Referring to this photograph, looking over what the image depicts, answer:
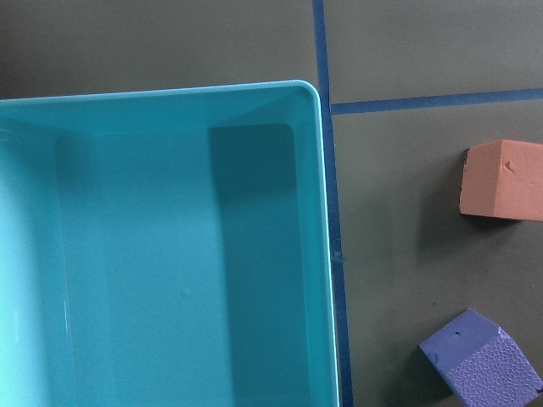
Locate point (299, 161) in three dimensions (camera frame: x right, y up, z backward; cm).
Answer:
(2.5, 4.0, -35.3)

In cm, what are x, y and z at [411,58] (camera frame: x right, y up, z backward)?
(12.7, 13.5, -36.0)

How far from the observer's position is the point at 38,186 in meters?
0.338

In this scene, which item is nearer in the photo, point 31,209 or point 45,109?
point 45,109

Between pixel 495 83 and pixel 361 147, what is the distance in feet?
0.446

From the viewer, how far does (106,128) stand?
1.111 feet

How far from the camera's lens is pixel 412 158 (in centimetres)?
36.4

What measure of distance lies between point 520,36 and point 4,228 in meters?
0.471

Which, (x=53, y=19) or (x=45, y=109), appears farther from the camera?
(x=53, y=19)

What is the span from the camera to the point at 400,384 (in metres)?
0.373

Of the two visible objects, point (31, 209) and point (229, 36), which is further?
point (229, 36)

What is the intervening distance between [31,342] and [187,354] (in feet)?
0.426

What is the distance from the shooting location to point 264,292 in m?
0.366

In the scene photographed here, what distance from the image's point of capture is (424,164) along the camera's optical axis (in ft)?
1.195

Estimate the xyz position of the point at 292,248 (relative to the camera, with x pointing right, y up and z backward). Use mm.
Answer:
(19, -39, -365)

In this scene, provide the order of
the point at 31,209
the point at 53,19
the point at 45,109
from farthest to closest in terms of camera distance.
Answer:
the point at 53,19 > the point at 31,209 > the point at 45,109

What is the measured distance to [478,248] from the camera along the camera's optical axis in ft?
1.209

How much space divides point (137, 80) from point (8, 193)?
14.3 cm

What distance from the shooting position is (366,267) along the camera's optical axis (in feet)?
1.207

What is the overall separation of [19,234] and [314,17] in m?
0.313

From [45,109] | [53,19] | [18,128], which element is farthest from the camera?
[53,19]

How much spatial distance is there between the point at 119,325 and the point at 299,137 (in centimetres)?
23.8

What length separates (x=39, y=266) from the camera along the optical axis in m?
0.337
